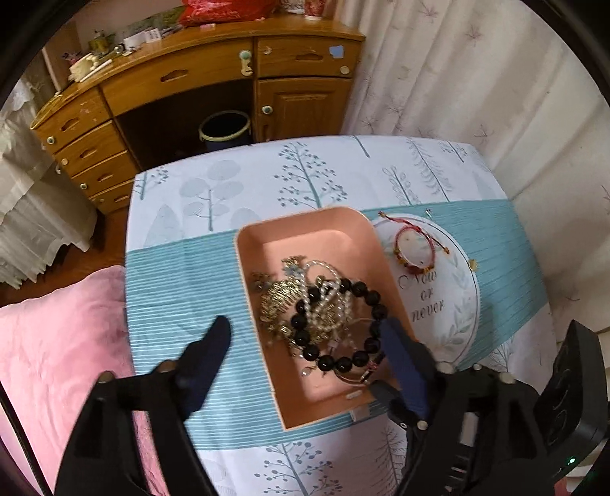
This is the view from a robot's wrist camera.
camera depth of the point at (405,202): 29.3cm
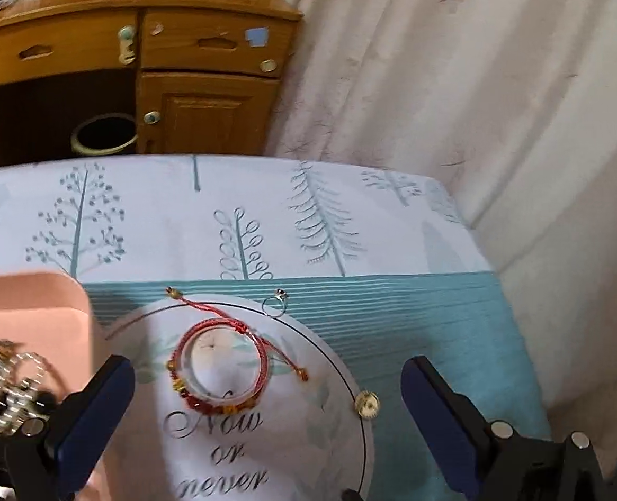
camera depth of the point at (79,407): 6.2cm
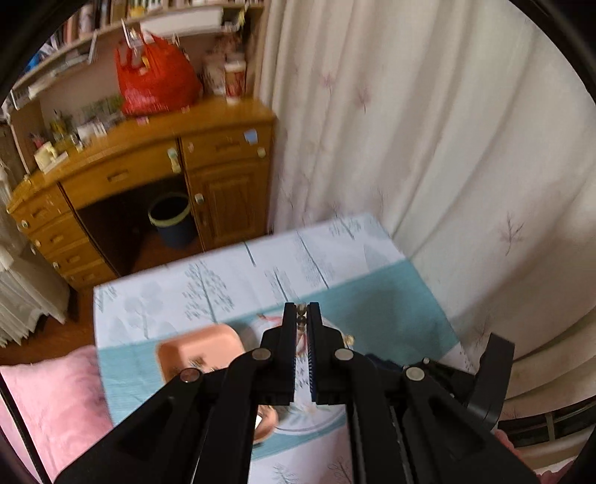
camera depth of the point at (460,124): 27.3cm
